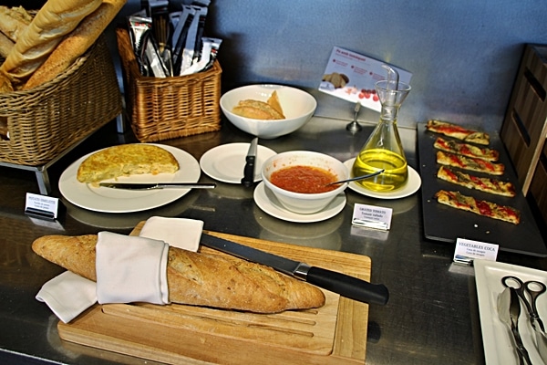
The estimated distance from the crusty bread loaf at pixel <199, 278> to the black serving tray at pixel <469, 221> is 52 centimeters.
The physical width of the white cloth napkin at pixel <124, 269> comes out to 11 centimeters.
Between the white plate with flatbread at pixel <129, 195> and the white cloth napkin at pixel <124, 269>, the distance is 33 centimeters.
